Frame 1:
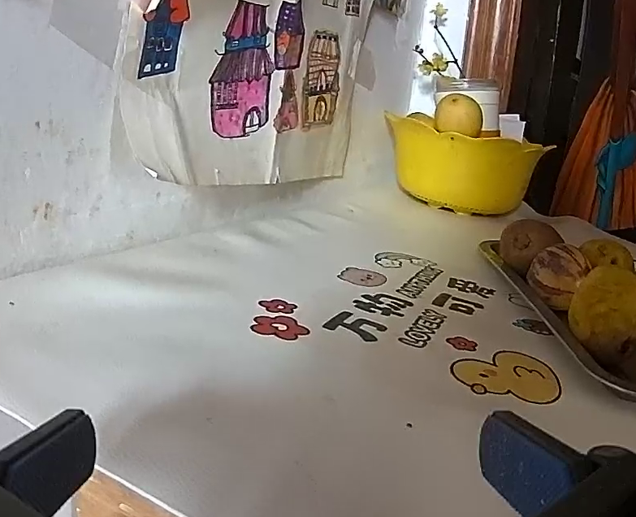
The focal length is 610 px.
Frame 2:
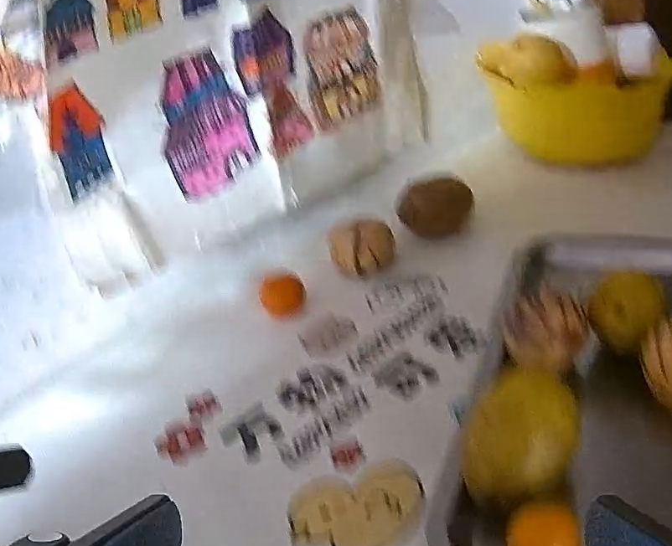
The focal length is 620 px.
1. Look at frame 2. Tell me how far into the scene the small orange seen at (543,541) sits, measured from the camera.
0.240 meters
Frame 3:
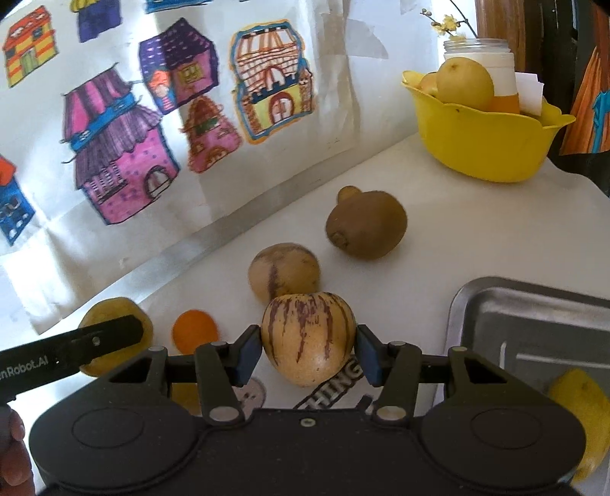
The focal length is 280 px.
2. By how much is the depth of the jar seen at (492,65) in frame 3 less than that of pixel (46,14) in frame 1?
0.113 meters
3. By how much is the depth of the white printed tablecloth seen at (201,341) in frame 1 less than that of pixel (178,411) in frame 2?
0.104 meters
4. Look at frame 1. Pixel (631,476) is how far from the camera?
0.083 meters
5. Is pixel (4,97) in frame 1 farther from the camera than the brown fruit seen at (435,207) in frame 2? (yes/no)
no
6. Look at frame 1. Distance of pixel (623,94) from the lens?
1.227 meters
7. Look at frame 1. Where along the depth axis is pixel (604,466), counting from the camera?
0.089 meters
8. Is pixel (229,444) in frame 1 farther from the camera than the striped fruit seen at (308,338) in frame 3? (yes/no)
yes
